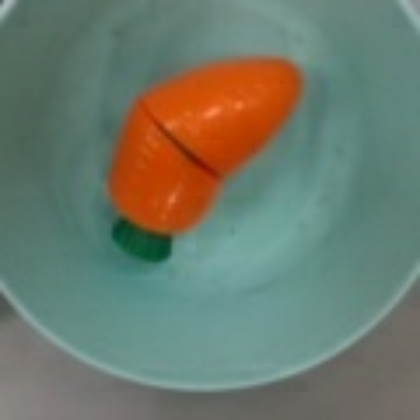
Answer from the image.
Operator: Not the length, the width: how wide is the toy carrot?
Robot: Roughly 33 millimetres.
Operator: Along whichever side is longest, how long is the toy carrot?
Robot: I make the toy carrot about 60 millimetres.
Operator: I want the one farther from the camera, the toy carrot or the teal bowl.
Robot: The teal bowl, I'd say.
